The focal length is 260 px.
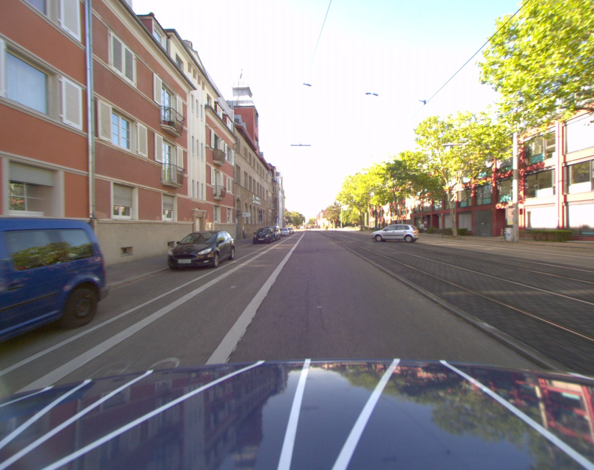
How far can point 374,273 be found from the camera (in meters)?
8.89

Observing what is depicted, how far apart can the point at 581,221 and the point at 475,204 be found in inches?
503

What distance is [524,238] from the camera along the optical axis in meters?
22.3

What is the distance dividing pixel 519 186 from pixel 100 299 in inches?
1042

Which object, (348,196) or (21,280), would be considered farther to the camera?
(348,196)

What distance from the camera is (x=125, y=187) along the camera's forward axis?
1200 cm

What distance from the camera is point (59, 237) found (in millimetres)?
4402

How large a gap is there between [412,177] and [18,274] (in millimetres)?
33569

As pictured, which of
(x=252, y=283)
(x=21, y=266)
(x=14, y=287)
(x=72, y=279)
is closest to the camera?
(x=14, y=287)

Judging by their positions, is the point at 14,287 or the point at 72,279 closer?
the point at 14,287

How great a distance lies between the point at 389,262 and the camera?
10.6 metres

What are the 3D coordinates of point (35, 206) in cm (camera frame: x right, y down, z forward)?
(-820, -90, 860)

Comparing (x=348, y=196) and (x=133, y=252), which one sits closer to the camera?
(x=133, y=252)

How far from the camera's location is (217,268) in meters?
10.7

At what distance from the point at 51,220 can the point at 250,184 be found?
28698 millimetres

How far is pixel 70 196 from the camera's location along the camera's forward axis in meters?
9.32

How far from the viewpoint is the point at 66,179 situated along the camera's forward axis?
9130mm

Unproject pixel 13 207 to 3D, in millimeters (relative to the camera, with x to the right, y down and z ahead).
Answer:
(-8397, -827, 8167)

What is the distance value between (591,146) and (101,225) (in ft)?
100

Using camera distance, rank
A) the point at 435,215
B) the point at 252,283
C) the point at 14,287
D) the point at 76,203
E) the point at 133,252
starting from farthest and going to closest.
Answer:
the point at 435,215
the point at 133,252
the point at 76,203
the point at 252,283
the point at 14,287

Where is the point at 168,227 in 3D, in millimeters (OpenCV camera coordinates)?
(-7328, -445, 15389)

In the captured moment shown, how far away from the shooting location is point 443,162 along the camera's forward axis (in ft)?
104

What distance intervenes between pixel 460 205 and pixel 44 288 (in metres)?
40.9
